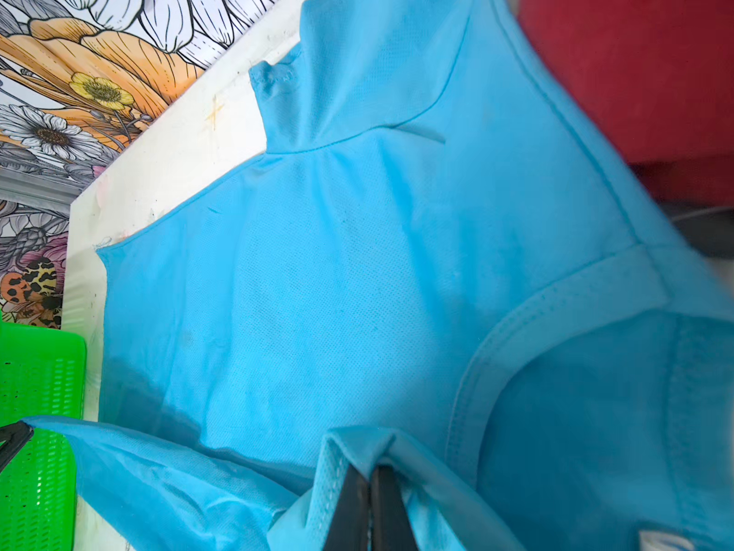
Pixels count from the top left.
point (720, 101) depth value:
62 mm
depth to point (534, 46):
91 mm
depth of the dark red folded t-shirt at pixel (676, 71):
67 mm
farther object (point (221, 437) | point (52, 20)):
Point (52, 20)
